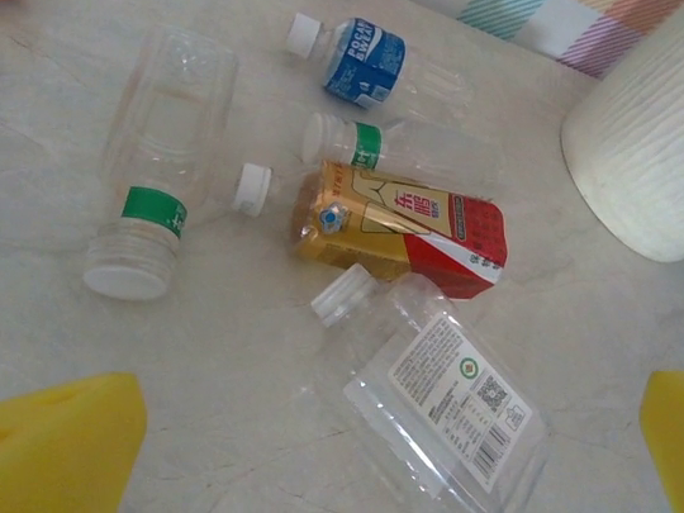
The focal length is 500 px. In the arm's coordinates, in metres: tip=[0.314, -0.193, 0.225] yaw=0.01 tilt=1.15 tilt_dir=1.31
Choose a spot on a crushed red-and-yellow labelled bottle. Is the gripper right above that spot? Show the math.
Crushed red-and-yellow labelled bottle: at (403, 238)
Going straight down, the gripper lands at: (172, 501)
Gap right in the picture ≈ 0.091 m
Gap up in the picture ≈ 0.140 m
Picture right, in the arm's axes = (cos(yaw), sin(yaw)) = (cos(0.01), sin(0.01)) = (1.000, 0.010)
Picture up, in the arm's axes = (-sin(yaw), cos(yaw)) = (-0.010, 1.000)
Move = gap right × picture right + gap up × picture up = 0.091 × (1.000, 0.010) + 0.140 × (-0.010, 1.000) = (0.090, 0.141) m
Goal = tip + move = (0.314, -0.193) + (0.090, 0.141) = (0.404, -0.052) m
Distance to move = √(0.090² + 0.141²) = 0.167 m
Lined up (within 0.02 m)? 0.167 ≥ 0.02, so no
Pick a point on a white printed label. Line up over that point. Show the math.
White printed label: at (440, 393)
Going straight down, the gripper lands at: (172, 501)
Gap right in the picture ≈ 0.122 m
Gap up in the picture ≈ 0.054 m
Picture right, in the arm's axes = (cos(yaw), sin(yaw)) = (cos(0.01), sin(0.01)) = (1.000, 0.010)
Picture up, in the arm's axes = (-sin(yaw), cos(yaw)) = (-0.010, 1.000)
Move = gap right × picture right + gap up × picture up = 0.122 × (1.000, 0.010) + 0.054 × (-0.010, 1.000) = (0.121, 0.055) m
Goal = tip + move = (0.314, -0.193) + (0.121, 0.055) = (0.435, -0.138) m
Distance to move = √(0.121² + 0.055²) = 0.133 m
Lined up before the move (within 0.02 m)? 0.133 ≥ 0.02, so no
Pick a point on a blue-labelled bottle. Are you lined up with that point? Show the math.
Blue-labelled bottle: at (364, 60)
Going straight down, the gripper lands at: (172, 501)
Gap right in the picture ≈ 0.059 m
Gap up in the picture ≈ 0.292 m
Picture right, in the arm's axes = (cos(yaw), sin(yaw)) = (cos(0.01), sin(0.01)) = (1.000, 0.010)
Picture up, in the arm's axes = (-sin(yaw), cos(yaw)) = (-0.010, 1.000)
Move = gap right × picture right + gap up × picture up = 0.059 × (1.000, 0.010) + 0.292 × (-0.010, 1.000) = (0.056, 0.293) m
Goal = tip + move = (0.314, -0.193) + (0.056, 0.293) = (0.370, 0.100) m
Distance to move = √(0.056² + 0.293²) = 0.298 m
Lined up (within 0.02 m)? 0.298 ≥ 0.02, so no
